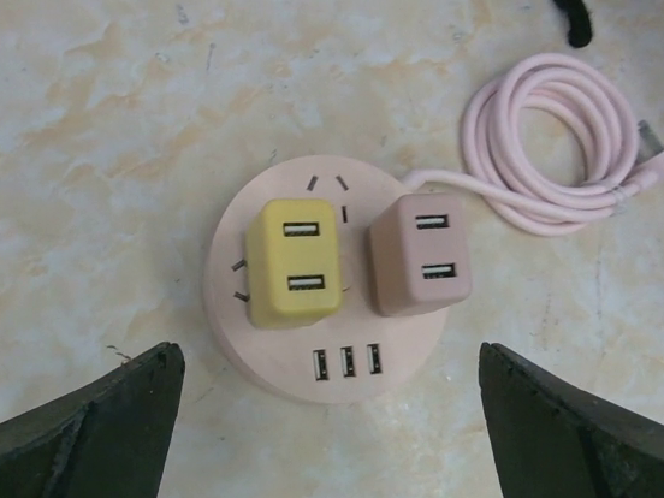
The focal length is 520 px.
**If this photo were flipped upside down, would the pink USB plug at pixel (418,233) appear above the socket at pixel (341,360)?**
no

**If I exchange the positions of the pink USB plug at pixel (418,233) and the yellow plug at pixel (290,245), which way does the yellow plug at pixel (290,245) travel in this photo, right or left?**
right

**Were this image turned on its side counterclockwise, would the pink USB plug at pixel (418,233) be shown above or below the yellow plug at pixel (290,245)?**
above

